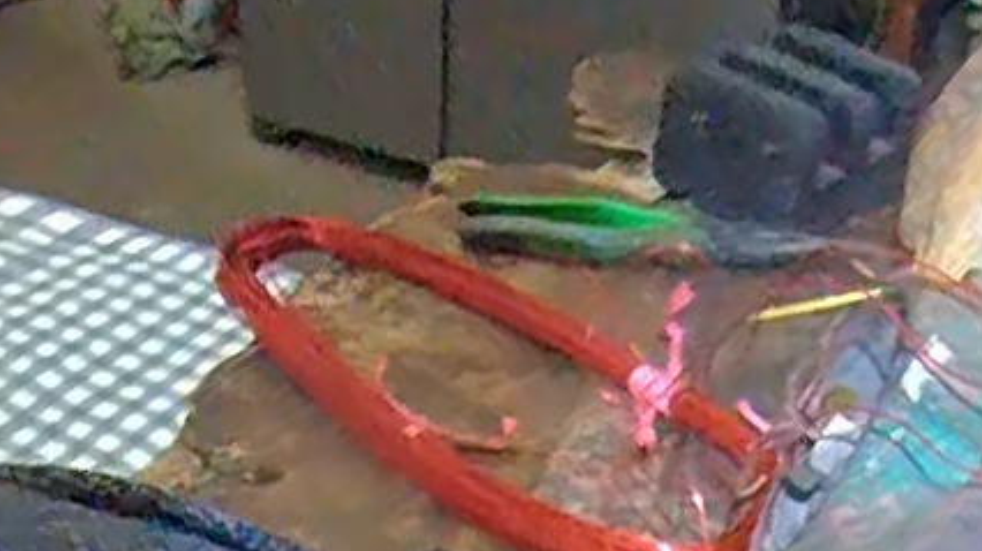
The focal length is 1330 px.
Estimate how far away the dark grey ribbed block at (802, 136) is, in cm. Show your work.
Endpoints: (658, 116), (916, 116)
Physical size ≈ 15.3 cm
Size in the image = 916 - 658 = 258 px
Distance from the camera = focal length · physical size / size in the image = 1330 · 15.3 / 258 = 78.9 cm
